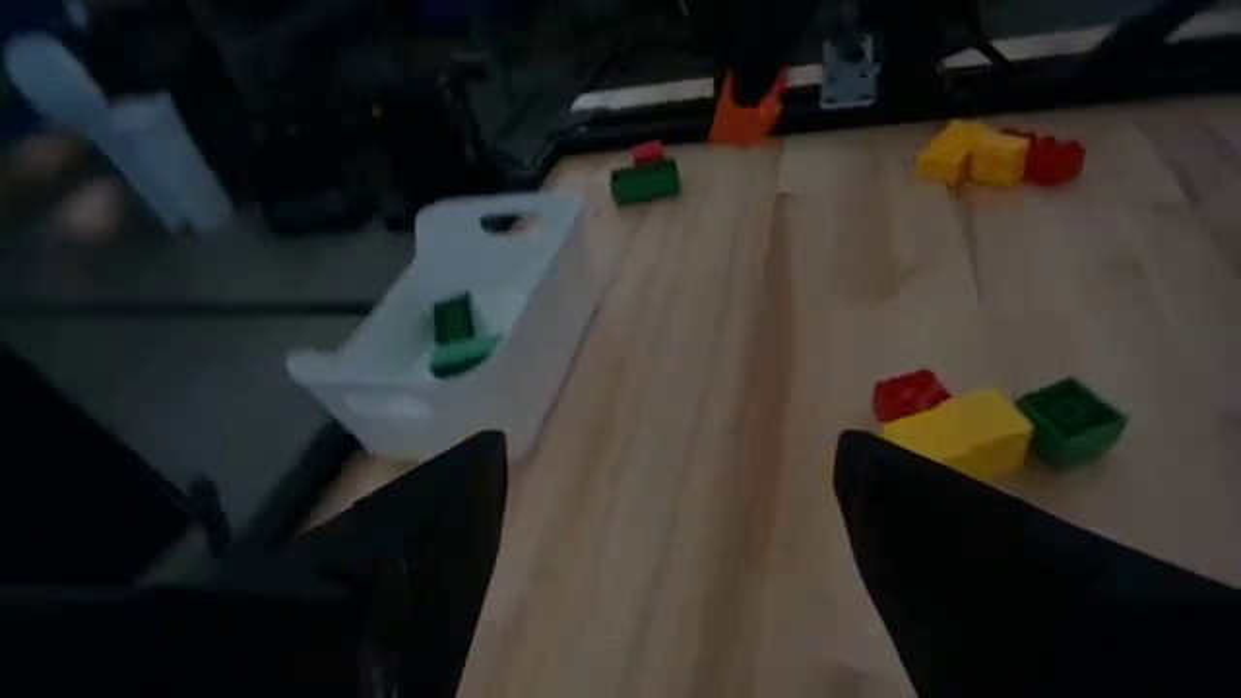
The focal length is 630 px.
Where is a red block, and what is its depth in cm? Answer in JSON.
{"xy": [912, 394], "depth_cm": 32.8}
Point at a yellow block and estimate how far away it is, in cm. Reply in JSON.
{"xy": [941, 165], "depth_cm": 50.0}
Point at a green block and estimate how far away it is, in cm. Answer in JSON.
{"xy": [1079, 423], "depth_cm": 29.1}
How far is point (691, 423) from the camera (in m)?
0.375
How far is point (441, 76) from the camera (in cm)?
235.7
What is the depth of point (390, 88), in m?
2.371
